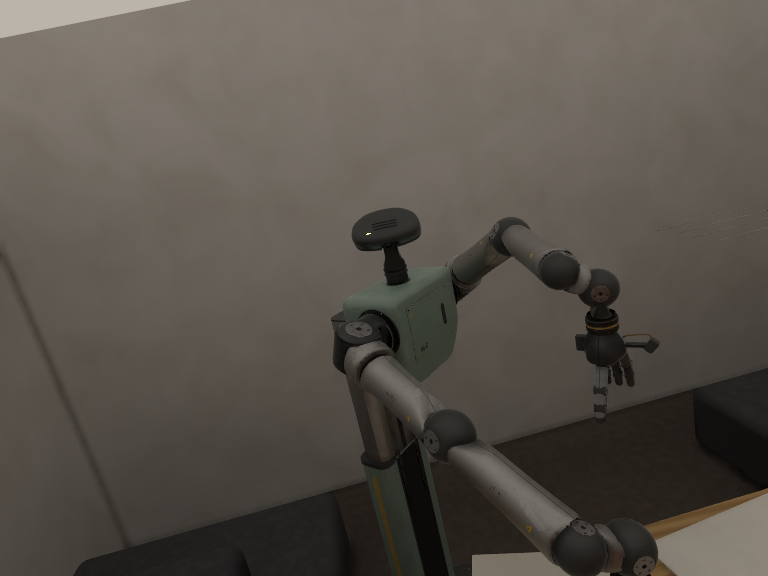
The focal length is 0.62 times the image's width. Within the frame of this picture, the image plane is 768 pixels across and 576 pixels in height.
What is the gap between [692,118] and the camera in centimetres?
268.3

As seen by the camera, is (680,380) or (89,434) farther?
(680,380)

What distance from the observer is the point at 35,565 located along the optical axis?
2.10 meters

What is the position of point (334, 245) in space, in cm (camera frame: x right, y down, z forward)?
(-26.4, -22.7, 258.2)

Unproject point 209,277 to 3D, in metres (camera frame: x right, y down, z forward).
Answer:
(-0.913, -0.055, 2.534)

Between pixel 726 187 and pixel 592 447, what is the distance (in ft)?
5.54

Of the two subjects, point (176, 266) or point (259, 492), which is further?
point (259, 492)

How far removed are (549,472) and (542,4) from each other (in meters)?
2.45

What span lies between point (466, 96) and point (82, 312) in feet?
7.44

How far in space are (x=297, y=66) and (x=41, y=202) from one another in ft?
4.61

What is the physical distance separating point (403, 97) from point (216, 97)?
0.92m

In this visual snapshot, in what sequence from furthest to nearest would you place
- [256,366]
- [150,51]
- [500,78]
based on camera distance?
[256,366], [500,78], [150,51]

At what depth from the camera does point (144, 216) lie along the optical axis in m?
2.42

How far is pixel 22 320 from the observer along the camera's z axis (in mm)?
2406

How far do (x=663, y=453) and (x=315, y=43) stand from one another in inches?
109.17

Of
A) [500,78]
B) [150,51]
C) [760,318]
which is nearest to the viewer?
[150,51]

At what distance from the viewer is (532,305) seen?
9.222 feet

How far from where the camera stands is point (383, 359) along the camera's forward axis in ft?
3.49

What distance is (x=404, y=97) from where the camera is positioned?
8.068ft

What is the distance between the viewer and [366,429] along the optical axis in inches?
57.99

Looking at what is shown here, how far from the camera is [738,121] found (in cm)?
272.3

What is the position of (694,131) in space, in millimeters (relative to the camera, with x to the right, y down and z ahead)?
(1732, -873, 2702)
